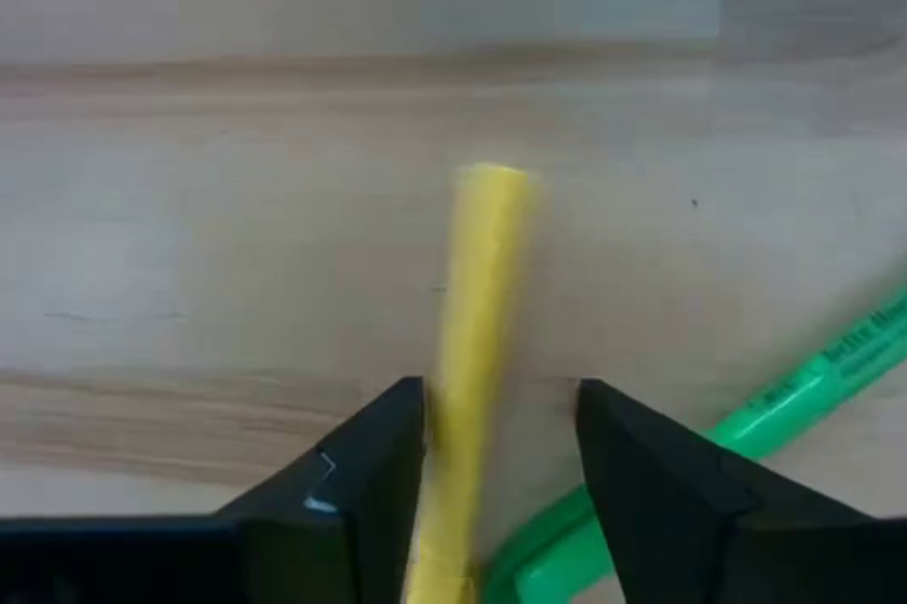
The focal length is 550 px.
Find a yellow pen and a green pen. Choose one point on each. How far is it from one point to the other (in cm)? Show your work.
Yellow pen: pixel (472, 319), depth ≈ 9.9 cm
Green pen: pixel (783, 411), depth ≈ 10.1 cm
Offset in the image plane ≈ 6.1 cm
Depth offset = 10.1 − 9.9 = 0.2 cm
Total distance = √(offset in the image plane² + depth offset²) = √(6.1² + 0.2²) = 6.1 cm
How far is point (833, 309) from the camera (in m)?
0.109
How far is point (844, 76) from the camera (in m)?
0.097
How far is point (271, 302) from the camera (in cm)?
10.7
